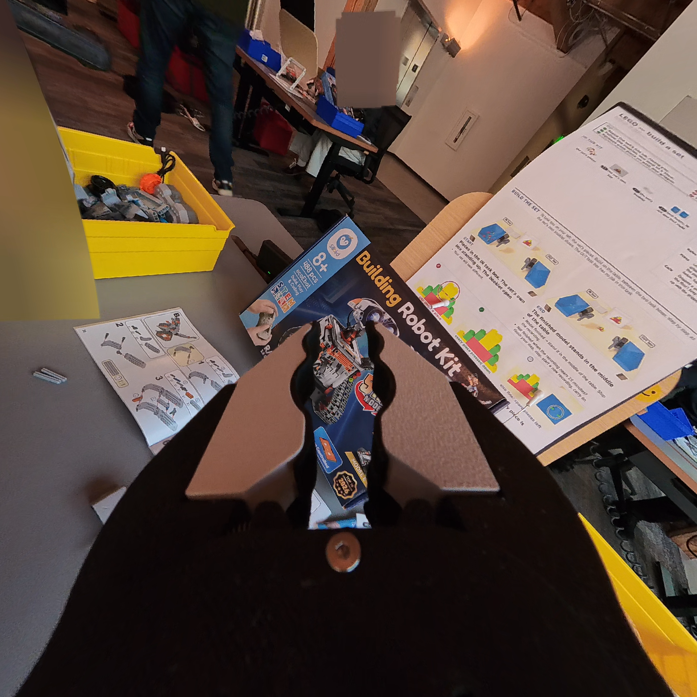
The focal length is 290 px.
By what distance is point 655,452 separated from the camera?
1236 mm

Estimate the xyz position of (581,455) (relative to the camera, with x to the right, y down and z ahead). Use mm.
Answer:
(1576, 725, 1976)

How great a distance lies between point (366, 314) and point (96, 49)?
41.5cm

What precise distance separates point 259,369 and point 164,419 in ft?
0.958

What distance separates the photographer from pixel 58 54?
220.7 centimetres

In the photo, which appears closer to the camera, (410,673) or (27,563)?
(410,673)

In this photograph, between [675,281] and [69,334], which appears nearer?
[675,281]

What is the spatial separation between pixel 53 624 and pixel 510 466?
34.1cm

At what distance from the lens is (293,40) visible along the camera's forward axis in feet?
6.246

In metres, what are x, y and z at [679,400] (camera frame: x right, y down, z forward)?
(1.582, 0.251, 1.399)

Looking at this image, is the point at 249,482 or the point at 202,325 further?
the point at 202,325

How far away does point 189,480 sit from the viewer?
66 millimetres

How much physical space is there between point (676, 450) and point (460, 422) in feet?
6.344

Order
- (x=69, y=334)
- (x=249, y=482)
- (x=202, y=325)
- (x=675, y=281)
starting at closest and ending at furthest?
(x=249, y=482) < (x=675, y=281) < (x=69, y=334) < (x=202, y=325)

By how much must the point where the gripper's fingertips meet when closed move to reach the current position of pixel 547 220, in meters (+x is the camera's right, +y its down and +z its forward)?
(0.248, -0.145, 0.208)

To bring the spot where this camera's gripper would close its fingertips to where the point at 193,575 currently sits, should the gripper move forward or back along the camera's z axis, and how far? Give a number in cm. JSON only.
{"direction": "back", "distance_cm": 10.6}

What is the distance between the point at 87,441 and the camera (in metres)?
0.290

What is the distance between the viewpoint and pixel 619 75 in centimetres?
458.3

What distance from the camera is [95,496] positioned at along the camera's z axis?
0.879 ft

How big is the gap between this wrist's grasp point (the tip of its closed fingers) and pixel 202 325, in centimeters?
36.7

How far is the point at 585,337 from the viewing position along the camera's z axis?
0.344 meters

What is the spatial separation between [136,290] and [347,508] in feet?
1.378

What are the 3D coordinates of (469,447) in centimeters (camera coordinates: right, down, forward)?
(3.0, 2.5, 7.3)

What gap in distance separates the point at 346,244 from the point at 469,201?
179mm

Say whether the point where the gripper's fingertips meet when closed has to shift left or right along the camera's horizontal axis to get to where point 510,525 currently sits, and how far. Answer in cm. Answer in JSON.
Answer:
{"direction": "right", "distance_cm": 3.3}

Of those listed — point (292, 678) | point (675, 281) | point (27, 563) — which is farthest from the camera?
point (675, 281)

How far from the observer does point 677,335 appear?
1.013 feet
